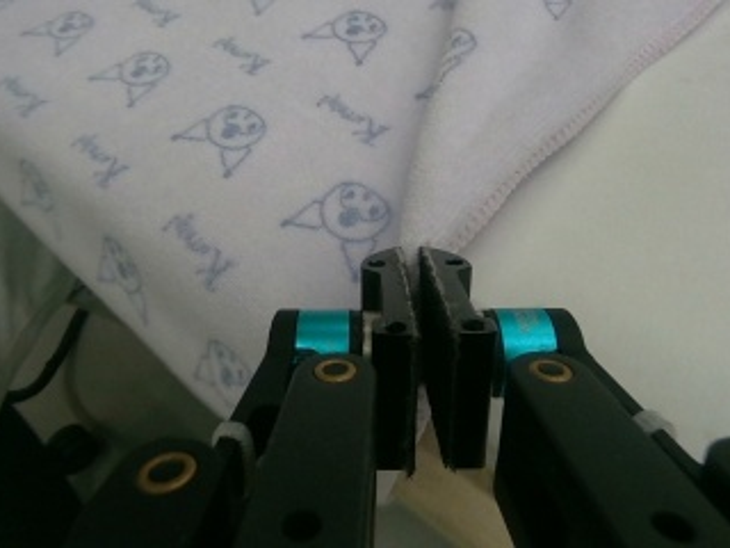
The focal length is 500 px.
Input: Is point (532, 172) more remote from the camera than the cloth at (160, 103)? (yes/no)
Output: No
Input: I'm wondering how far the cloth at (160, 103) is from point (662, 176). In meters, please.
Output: I'd say 0.158 meters.
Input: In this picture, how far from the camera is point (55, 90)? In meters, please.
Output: Looks like 0.182 meters.
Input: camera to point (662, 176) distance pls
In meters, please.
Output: Approximately 0.130 meters.
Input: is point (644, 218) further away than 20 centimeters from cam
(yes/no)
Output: No
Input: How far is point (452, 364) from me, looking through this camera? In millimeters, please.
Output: Maybe 76 millimeters.
